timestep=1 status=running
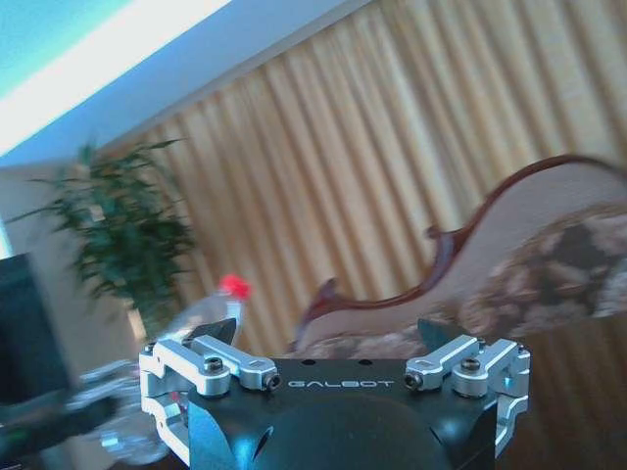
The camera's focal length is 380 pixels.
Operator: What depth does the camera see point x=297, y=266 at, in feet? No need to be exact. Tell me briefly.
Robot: Roughly 9 ft.
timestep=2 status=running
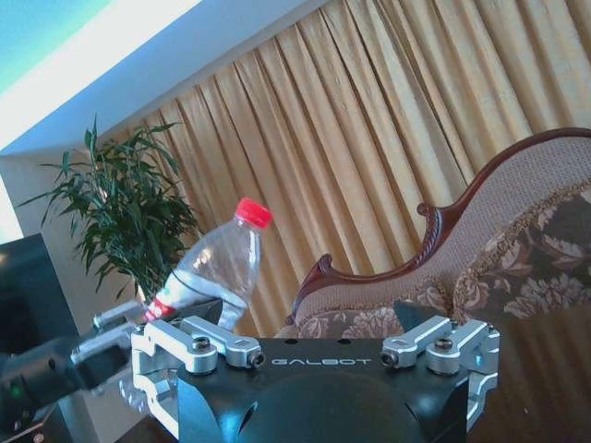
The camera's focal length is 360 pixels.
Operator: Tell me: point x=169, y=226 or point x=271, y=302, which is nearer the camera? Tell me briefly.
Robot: It looks like point x=169, y=226 is nearer.
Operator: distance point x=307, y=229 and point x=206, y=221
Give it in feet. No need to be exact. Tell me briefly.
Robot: Straight line: 3 ft.
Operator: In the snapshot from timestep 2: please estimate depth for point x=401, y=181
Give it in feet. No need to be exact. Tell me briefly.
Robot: Approximately 7 ft.
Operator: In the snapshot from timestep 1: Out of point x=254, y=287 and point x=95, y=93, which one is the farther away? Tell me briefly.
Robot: Farther: point x=254, y=287
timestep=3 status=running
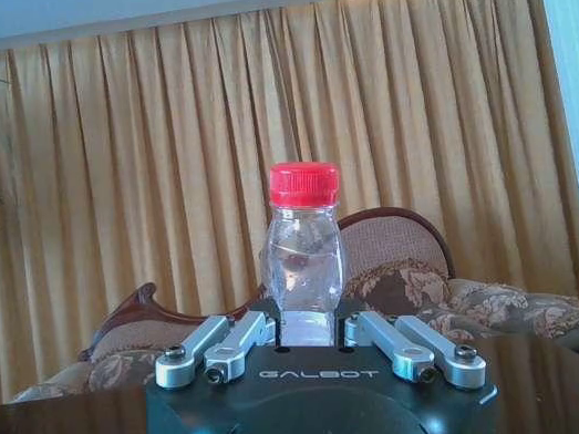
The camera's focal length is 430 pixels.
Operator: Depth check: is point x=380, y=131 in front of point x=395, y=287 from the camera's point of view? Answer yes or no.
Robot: No.
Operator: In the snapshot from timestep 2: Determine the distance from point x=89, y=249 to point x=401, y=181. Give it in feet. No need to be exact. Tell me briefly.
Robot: Just about 6 ft.
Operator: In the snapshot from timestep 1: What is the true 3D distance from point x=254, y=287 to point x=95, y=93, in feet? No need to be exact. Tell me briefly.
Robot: Roughly 5 ft in a straight line.
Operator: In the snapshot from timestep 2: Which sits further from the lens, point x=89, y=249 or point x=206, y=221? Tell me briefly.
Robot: It's point x=206, y=221.
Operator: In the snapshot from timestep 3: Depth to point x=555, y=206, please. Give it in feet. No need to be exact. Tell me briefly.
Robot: Estimated at 8 ft.
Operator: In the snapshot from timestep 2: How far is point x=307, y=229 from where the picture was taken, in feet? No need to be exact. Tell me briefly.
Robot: It's about 8 ft away.
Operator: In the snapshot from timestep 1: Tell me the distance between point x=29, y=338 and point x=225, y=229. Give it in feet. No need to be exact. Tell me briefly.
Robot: Looks like 4 ft.
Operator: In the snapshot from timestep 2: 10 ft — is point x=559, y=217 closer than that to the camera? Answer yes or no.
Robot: Yes.
